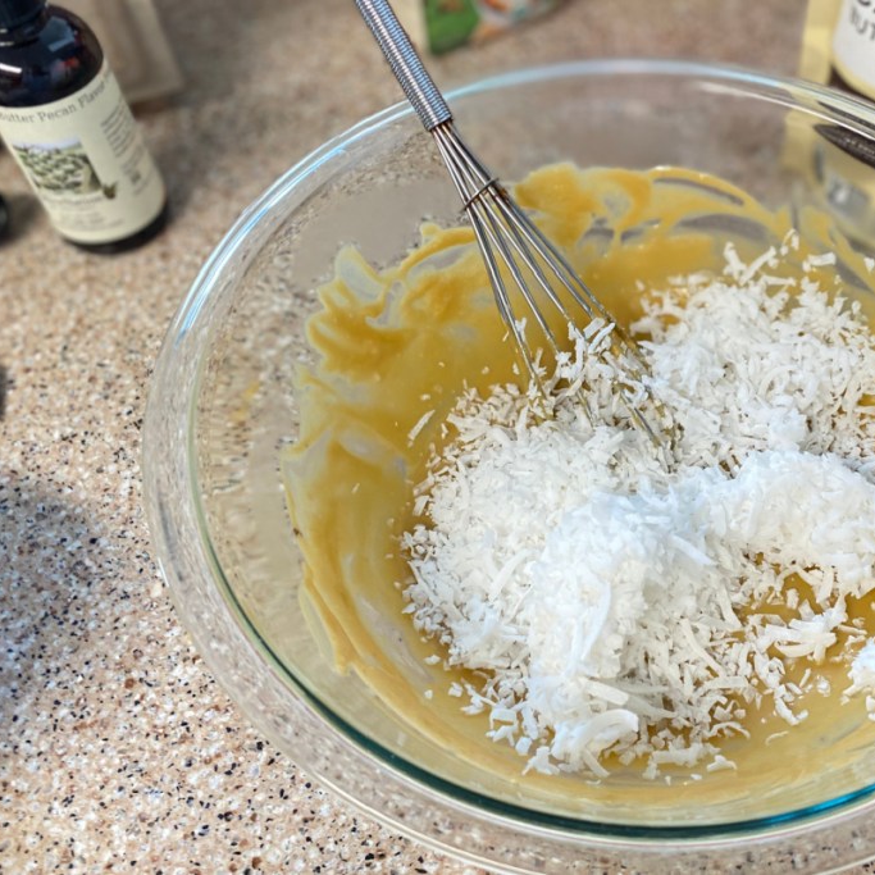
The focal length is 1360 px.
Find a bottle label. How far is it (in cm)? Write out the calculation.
Location: (86, 162)
Edges: (39, 106), (141, 227)
Apparent span = sqrt((141 - 39)**2 + (227 - 106)**2) = 158 px
Actual span ~ 4.1 cm
Distance from the camera = focal length * actual span / apparent span = 1360 * 4.1 / 158 = 35.3 cm
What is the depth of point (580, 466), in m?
0.33
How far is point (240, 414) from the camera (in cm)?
32.8
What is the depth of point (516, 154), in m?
0.40
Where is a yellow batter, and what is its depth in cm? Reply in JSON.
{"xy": [464, 343], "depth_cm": 35.7}
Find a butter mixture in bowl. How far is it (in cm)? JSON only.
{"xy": [642, 548], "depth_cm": 30.4}
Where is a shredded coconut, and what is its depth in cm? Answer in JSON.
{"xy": [687, 534], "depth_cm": 31.6}
